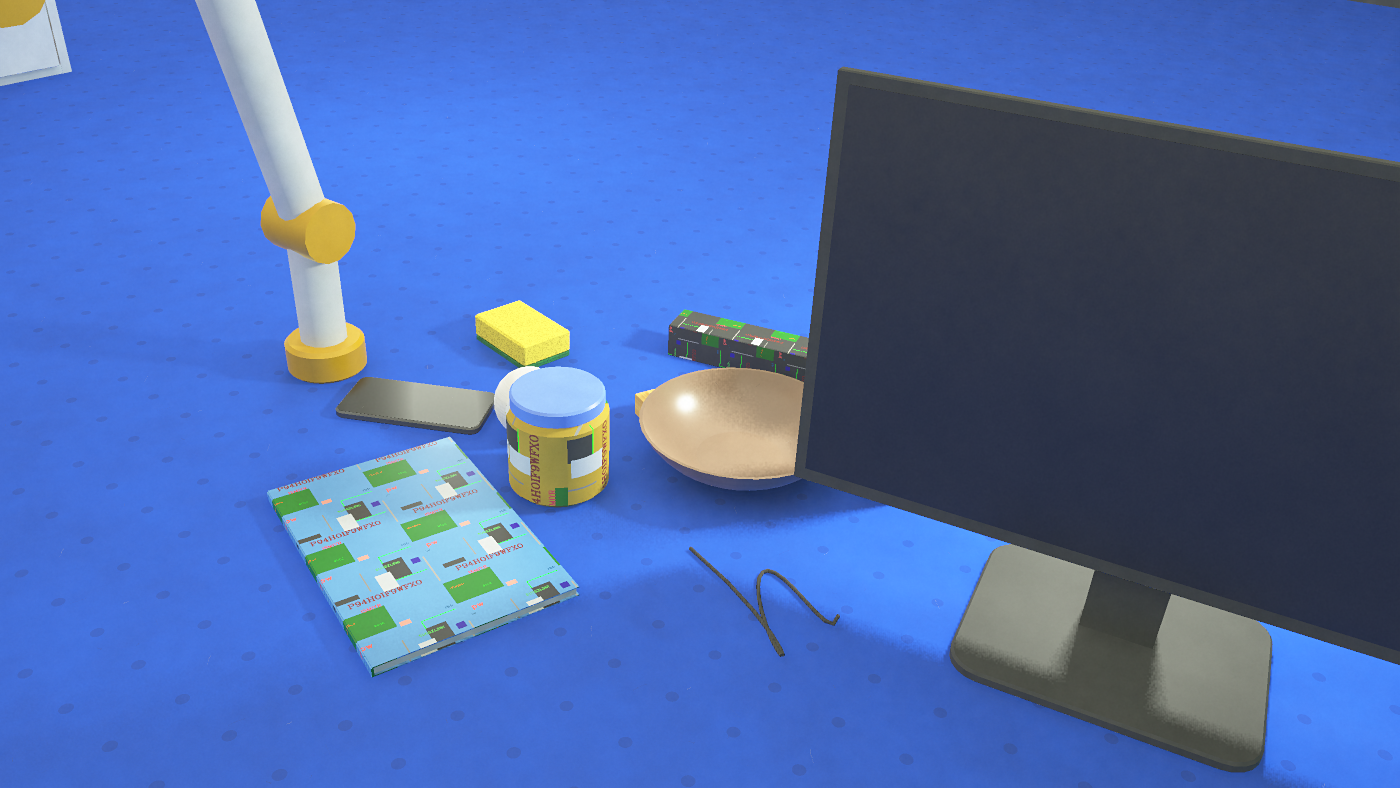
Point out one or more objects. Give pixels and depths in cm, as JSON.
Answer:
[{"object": "monitor", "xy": [1116, 392], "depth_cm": 77.2}, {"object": "jar", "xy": [558, 436], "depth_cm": 95.1}]

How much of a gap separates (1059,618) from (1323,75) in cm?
199.2

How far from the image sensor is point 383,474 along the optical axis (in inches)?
39.72

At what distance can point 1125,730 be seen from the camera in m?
0.796

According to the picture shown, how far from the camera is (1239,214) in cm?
68.7

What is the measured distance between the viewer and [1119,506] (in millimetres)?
810

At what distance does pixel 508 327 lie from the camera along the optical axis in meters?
1.208

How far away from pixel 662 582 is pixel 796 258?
2.158ft

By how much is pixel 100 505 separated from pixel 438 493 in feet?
0.927

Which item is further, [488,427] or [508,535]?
[488,427]

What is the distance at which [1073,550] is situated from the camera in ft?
2.765

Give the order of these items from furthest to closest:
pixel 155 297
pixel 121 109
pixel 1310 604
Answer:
pixel 121 109 > pixel 155 297 > pixel 1310 604

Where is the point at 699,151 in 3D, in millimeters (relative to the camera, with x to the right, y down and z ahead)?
(-1, -382, 1799)

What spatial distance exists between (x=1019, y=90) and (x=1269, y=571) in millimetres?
1577

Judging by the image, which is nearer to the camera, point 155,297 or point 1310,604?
point 1310,604

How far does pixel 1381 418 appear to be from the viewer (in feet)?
2.308

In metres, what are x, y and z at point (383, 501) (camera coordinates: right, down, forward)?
(-0.270, 0.092, 0.976)

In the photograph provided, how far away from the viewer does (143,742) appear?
2.480 ft
